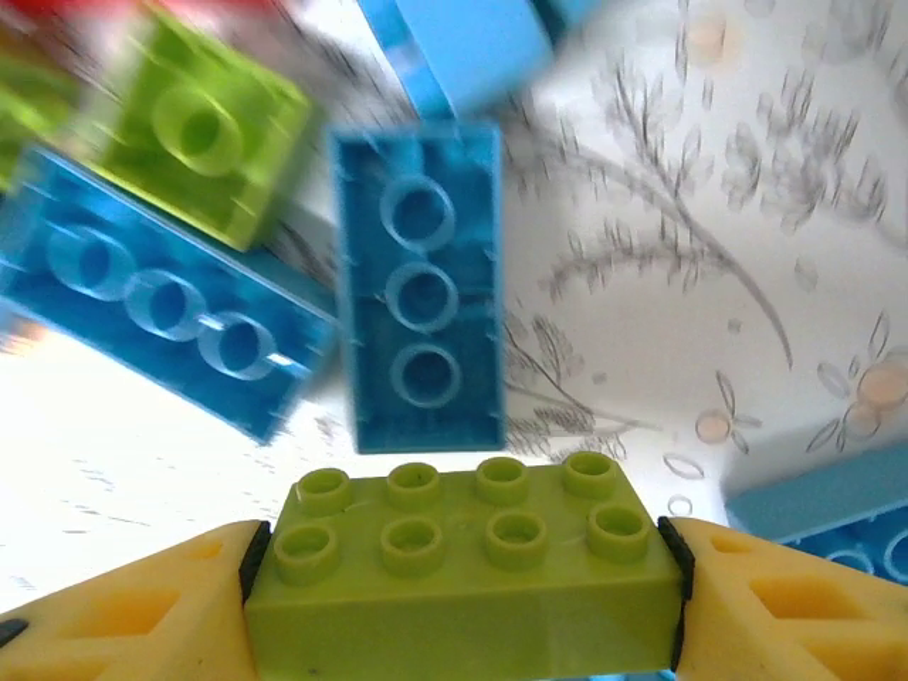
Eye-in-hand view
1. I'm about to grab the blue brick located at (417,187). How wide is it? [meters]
0.032 metres
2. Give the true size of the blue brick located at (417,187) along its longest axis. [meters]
0.065 metres
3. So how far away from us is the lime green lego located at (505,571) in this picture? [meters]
0.076 metres
